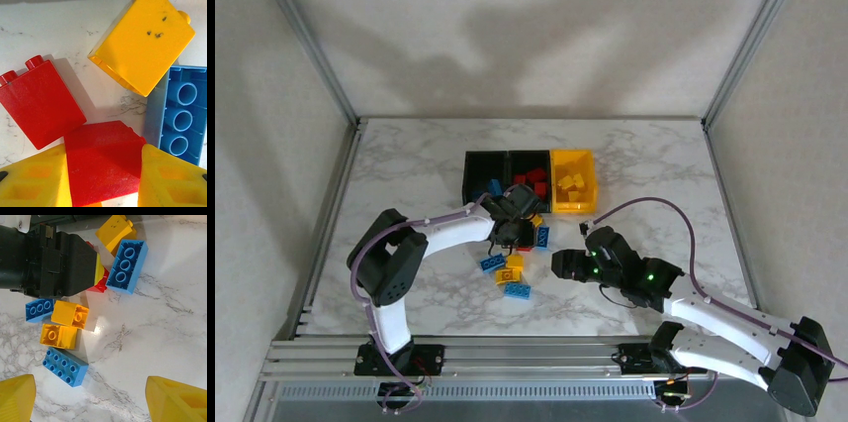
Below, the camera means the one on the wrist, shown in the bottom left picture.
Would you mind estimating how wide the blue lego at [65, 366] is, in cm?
3.6cm
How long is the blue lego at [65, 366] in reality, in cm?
6.3cm
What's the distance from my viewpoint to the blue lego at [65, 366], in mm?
232mm
